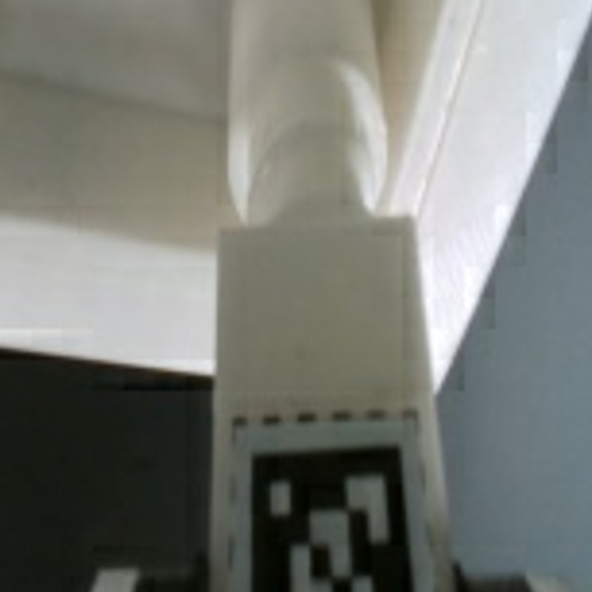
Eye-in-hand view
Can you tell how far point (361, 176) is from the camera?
Roughly 3.6 in from the viewpoint.
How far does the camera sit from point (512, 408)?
That's 8.7 in.
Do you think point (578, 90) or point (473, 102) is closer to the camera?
The closer one is point (473, 102).
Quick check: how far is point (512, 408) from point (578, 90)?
Close to 3.2 in.
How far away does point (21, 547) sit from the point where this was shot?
It's 9.8 in away.
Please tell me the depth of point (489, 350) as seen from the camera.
Around 8.0 in.
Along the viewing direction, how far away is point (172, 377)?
I'd say 8.0 in.
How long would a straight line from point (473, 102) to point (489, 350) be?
About 3.7 in, straight-line.
